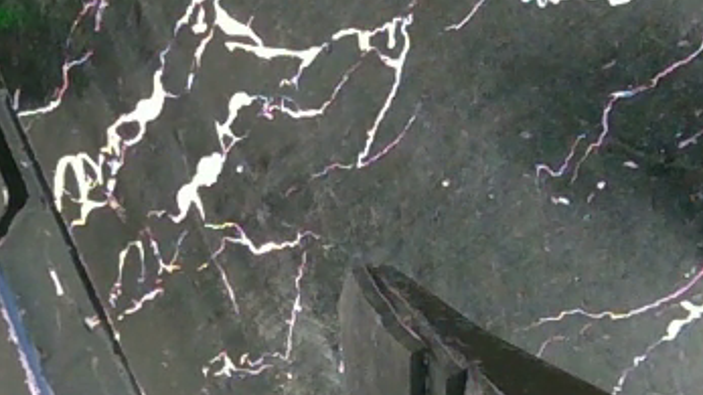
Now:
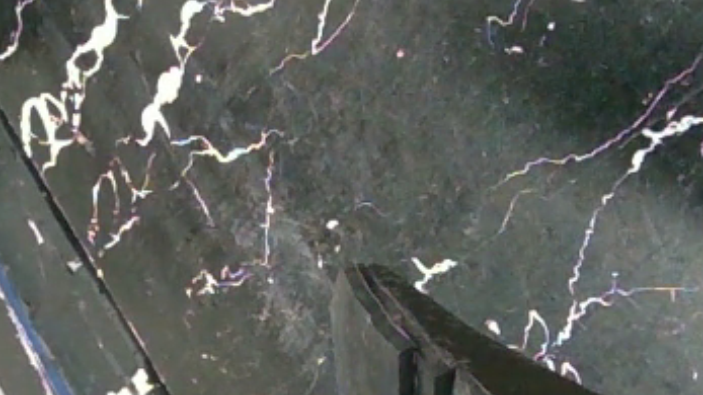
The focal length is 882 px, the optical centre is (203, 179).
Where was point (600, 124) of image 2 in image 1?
[640, 288]
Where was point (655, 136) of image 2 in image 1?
[694, 310]
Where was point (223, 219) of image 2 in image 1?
[249, 308]
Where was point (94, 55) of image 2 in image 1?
[136, 126]
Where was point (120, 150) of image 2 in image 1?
[152, 222]
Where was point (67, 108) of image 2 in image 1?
[103, 172]
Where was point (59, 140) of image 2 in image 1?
[91, 201]
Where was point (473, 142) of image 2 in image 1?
[509, 281]
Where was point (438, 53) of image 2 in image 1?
[484, 190]
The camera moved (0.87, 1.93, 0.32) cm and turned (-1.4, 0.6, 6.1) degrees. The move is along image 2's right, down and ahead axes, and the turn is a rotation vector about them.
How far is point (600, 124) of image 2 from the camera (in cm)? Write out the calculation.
Match in image 1: (640, 288)
Lens distortion: small
Corrected for the turn = (640, 288) rotated by (1.4, -0.6, -6.1) degrees = (636, 220)
Parallax in y = 220 - 124 = 96 px
Pixels from centre = 220 - 179 = 41 px
Depth = (focal length * move down - pixels from centre * move ahead) / parallax = (882 * 1.93 - 41 * 0.32) / 96 = (1702.26 - 13.12) / 96 = 1689.14 / 96 = 17.6 cm
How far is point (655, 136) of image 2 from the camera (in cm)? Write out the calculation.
Match in image 1: (694, 310)
Lens distortion: small
Corrected for the turn = (694, 310) rotated by (1.4, -0.6, -6.1) degrees = (691, 235)
Parallax in y = 235 - 136 = 99 px
Pixels from centre = 235 - 179 = 56 px
Depth = (focal length * move down - pixels from centre * move ahead) / parallax = (882 * 1.93 - 56 * 0.32) / 99 = (1702.26 - 17.92) / 99 = 1684.34 / 99 = 17.0 cm
